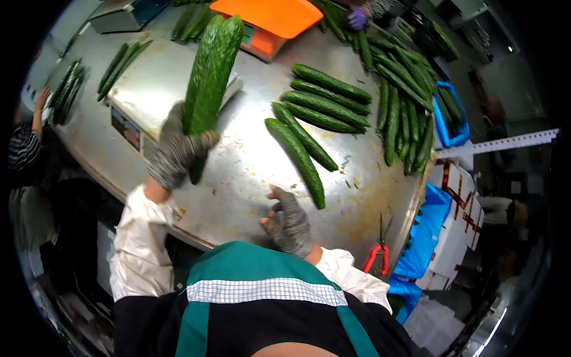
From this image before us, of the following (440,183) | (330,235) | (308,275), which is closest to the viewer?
(308,275)

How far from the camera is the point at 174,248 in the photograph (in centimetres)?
100.9

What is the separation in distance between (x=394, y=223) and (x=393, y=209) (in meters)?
0.050

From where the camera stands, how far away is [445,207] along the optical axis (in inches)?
27.33

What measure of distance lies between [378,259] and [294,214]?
1.374ft

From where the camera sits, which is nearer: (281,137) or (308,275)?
(308,275)

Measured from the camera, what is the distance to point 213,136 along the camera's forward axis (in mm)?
210

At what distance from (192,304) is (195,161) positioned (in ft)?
0.573

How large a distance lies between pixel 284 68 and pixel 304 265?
51.2cm

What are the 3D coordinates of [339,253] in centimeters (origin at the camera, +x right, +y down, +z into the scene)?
(11.8, 16.0, 36.3)

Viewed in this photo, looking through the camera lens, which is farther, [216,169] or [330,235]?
[330,235]

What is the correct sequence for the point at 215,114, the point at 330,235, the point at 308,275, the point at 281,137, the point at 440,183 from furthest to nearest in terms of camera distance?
the point at 440,183 > the point at 330,235 > the point at 281,137 > the point at 308,275 > the point at 215,114

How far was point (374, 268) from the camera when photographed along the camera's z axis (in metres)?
0.508

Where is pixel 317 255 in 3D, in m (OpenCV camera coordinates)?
(0.064, 0.149, 0.339)

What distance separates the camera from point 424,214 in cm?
82.1

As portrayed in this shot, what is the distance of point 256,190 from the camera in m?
0.459

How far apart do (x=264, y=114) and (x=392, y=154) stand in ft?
1.338

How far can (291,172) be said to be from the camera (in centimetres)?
47.9

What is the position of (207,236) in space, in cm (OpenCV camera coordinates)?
(-20.2, 14.7, 42.9)

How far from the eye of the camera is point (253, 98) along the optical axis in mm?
463

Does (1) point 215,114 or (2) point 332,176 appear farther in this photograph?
(2) point 332,176

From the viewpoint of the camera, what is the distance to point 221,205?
1.456 feet

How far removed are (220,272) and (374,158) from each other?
0.521 meters
